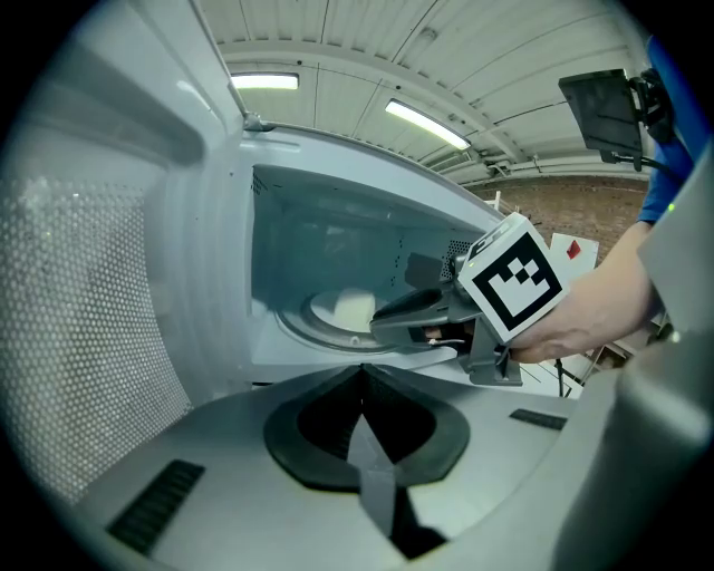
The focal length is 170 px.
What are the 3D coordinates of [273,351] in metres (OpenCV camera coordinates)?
(-0.094, 0.076, 0.166)

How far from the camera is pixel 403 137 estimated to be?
2.426 meters

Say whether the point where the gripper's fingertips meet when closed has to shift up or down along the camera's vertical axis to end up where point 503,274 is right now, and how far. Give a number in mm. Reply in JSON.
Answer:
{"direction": "up", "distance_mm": 59}

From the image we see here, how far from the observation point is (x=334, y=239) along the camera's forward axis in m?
0.385

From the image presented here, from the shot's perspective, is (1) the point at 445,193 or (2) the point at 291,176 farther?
(1) the point at 445,193

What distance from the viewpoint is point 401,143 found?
2.616 m

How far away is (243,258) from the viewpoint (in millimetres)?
120

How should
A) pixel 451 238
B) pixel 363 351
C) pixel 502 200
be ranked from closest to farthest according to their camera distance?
1. pixel 363 351
2. pixel 451 238
3. pixel 502 200

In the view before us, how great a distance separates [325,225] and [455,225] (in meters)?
0.270

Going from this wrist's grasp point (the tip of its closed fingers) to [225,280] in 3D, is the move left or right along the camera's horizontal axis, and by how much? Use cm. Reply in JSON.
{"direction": "left", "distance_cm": 10.5}

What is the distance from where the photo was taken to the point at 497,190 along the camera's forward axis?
232.4 cm

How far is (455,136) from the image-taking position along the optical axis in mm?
1562

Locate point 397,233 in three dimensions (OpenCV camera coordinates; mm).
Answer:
(95, -124, 411)

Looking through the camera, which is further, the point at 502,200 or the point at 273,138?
the point at 502,200

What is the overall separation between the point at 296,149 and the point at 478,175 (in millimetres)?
3872

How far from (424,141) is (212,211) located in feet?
11.779

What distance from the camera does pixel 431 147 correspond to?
2500 mm

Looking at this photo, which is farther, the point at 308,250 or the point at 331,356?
the point at 308,250

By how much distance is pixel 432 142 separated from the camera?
2329mm

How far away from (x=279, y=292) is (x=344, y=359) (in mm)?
198

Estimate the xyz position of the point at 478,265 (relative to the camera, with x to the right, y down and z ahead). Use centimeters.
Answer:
(8.6, -1.2, 10.8)

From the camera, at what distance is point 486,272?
0.105m

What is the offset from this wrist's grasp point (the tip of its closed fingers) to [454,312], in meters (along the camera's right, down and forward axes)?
(0.077, -0.027, 0.029)

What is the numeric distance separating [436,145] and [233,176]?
3.638 m

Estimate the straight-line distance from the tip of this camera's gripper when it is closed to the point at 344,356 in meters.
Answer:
0.086

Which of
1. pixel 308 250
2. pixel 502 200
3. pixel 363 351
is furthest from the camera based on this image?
pixel 502 200

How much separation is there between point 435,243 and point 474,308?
0.194 m
